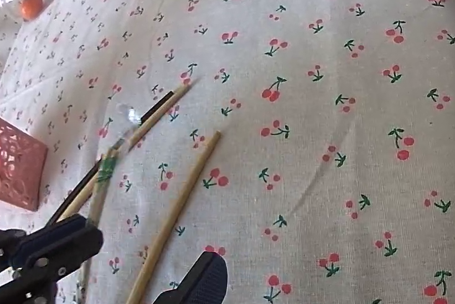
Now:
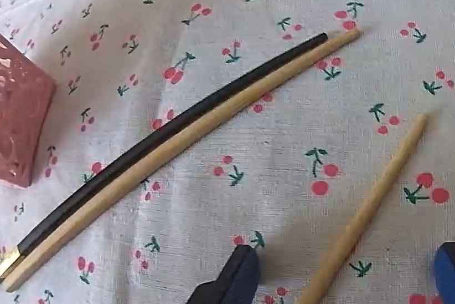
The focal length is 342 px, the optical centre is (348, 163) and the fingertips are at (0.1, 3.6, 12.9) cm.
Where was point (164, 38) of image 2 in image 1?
[99, 110]
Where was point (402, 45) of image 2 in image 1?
[213, 87]
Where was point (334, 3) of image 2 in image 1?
[182, 68]
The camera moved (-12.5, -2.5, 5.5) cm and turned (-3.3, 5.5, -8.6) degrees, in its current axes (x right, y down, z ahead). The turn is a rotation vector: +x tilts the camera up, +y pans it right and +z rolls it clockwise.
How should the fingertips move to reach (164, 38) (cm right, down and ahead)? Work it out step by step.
In image 1: (99, 110)
Lens distortion: too large to triangulate
Estimated depth ≈ 14.9 cm
Right of the camera ≈ -9.5 cm
Down from the camera ≈ -6.4 cm
Offset = (right, down, depth) - fingertips = (-9.5, -6.4, 14.9) - (0.1, 3.6, 12.9) = (-9.6, -10.0, 2.0) cm
Is that point where the fingertips would close? no
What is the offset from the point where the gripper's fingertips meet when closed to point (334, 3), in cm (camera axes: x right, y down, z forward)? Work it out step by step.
In image 1: (182, 68)
Lens distortion: too large to triangulate
Estimated depth ≈ 15.3 cm
Right of the camera ≈ -0.7 cm
Down from the camera ≈ -7.7 cm
Offset = (right, down, depth) - fingertips = (-0.7, -7.7, 15.3) - (0.1, 3.6, 12.9) = (-0.8, -11.3, 2.4) cm
Is that point where the fingertips would close? no
